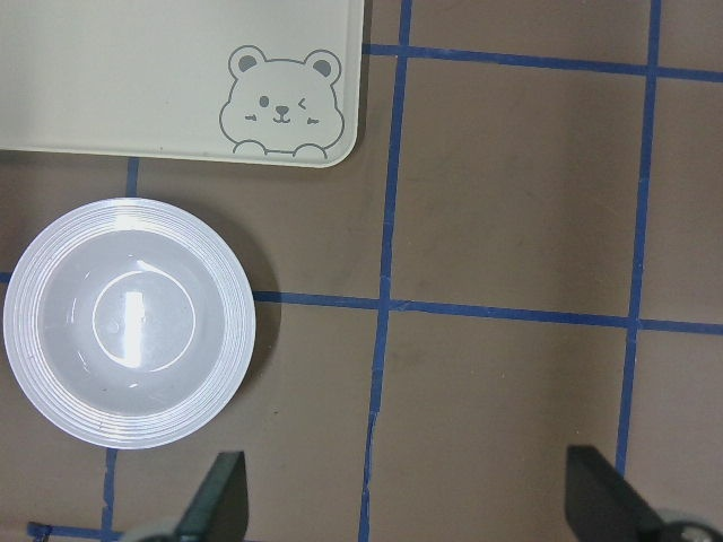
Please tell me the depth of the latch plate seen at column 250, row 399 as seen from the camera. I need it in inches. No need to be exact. No latch plate in view, so I can't say.
Where in the image can you see a plate? column 22, row 329
